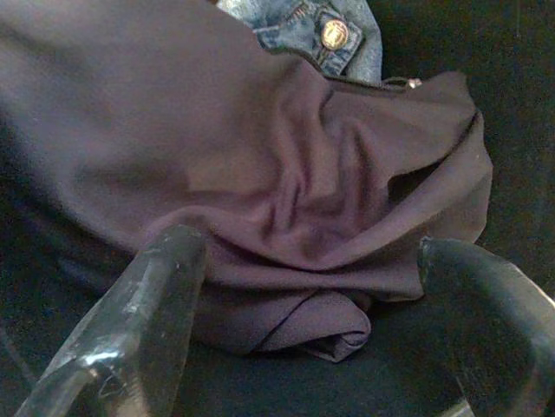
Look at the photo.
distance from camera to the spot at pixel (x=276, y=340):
14.4cm.
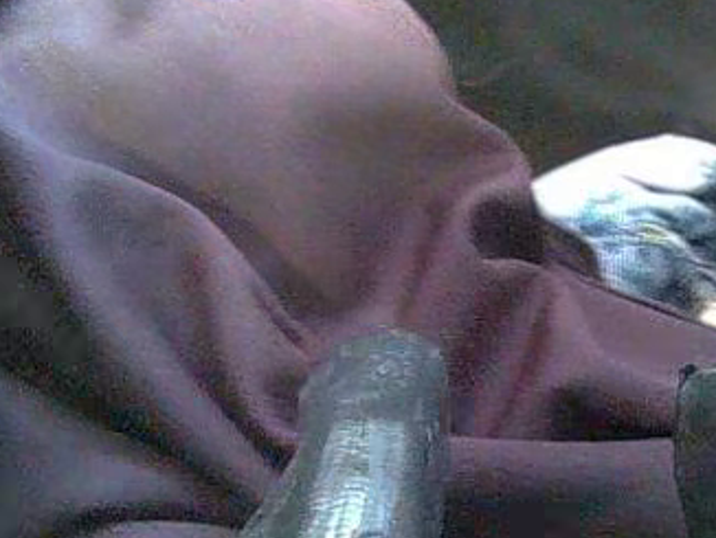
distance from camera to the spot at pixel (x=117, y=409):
11.0cm.
